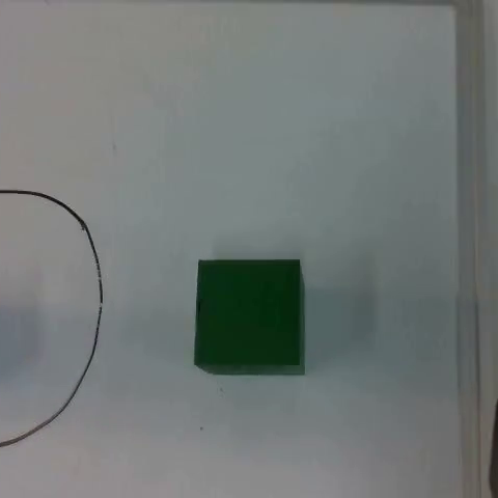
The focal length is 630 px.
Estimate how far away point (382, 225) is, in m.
0.357
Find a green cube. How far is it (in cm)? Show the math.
Location: (250, 301)
Opposite edges: (196, 317), (303, 317)
Size in the image = 303 − 196 = 107 px
Actual size ≈ 5.0 cm
Depth = focal length × actual size / size in the image = 630 × 5.0 / 107 = 29.4 cm
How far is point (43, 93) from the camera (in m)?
0.400
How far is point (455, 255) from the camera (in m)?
0.349
